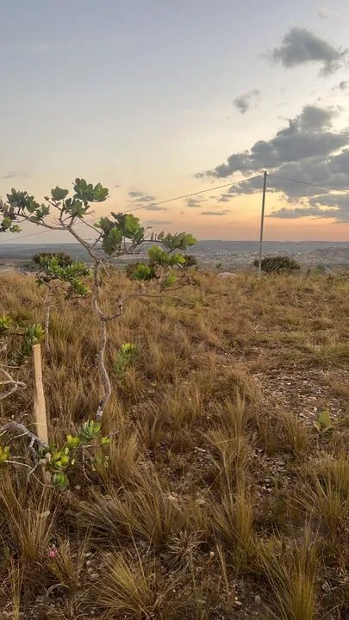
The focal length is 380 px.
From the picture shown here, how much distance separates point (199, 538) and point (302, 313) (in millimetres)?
6741

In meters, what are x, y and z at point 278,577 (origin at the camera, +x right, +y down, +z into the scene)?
(0.48, 1.22, 1.72)

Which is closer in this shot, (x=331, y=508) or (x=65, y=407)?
(x=331, y=508)

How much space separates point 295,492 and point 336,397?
1916 millimetres

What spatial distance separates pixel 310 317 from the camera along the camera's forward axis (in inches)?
311

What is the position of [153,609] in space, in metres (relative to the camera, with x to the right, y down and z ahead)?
(-0.09, 1.30, 1.64)

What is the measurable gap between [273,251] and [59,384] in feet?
123

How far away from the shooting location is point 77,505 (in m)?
2.25

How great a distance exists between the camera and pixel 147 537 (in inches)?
80.5

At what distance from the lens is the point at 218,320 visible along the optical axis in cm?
721

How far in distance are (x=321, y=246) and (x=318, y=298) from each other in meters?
69.5

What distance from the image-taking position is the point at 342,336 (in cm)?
648

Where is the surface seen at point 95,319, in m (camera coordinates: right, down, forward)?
(-1.34, 0.15, 6.38)

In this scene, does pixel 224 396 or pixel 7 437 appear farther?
pixel 224 396

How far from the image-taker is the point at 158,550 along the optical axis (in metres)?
2.01

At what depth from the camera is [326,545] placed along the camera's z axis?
76.3 inches

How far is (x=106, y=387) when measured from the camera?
2771 millimetres

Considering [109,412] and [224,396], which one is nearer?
[109,412]

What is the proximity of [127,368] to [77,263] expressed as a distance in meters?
1.58

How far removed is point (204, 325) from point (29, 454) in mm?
4213

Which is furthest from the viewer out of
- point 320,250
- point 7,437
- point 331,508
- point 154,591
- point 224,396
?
point 320,250

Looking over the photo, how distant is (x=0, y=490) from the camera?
221 cm

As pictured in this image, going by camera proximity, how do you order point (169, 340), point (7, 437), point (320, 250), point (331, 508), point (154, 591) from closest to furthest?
1. point (154, 591)
2. point (331, 508)
3. point (7, 437)
4. point (169, 340)
5. point (320, 250)
